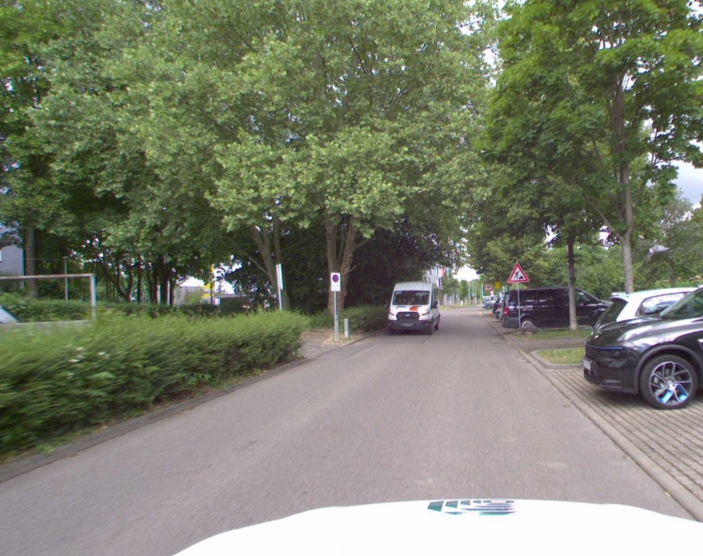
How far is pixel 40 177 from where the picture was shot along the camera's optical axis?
3224 cm

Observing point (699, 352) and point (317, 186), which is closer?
point (699, 352)

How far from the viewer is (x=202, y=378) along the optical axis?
898 centimetres

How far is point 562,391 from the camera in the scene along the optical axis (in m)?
8.02

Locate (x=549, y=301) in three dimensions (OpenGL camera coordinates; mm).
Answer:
(8351, -950, -21105)

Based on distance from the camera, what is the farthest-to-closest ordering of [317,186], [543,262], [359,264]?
[543,262], [359,264], [317,186]

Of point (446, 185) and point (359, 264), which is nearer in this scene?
point (446, 185)

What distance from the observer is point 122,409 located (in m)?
7.50

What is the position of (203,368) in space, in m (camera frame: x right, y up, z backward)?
(-2.23, -1.43, -9.13)

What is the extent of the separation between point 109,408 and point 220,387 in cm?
261

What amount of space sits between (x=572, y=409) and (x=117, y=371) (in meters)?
5.74

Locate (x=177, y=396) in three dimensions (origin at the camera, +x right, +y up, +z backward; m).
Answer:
(-2.51, -1.79, -8.77)

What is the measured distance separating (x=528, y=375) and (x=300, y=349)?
597 cm

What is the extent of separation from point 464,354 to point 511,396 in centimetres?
655

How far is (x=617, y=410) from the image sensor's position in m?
6.30

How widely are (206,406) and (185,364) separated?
71cm

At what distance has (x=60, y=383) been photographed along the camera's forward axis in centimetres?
618

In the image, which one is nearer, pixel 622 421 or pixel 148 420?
pixel 622 421

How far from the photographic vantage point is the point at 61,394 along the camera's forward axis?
629 cm

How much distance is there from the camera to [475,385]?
9087 millimetres

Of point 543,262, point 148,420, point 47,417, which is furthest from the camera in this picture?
point 543,262

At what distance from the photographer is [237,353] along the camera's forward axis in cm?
1065

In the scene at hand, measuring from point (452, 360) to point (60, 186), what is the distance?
24832 mm
